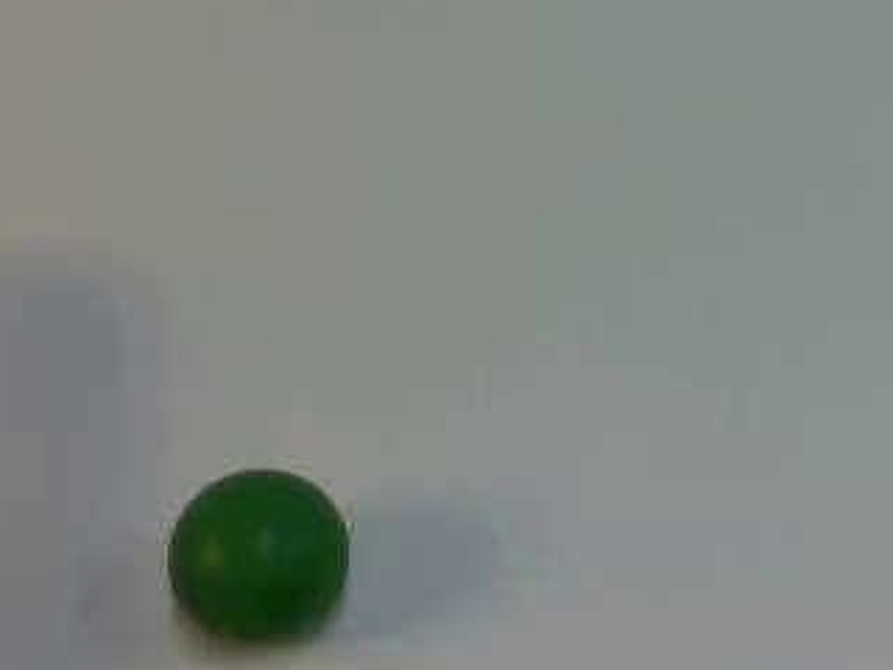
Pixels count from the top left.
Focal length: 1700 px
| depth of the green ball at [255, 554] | 42.0 centimetres. |
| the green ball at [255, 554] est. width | 4.4 centimetres. |
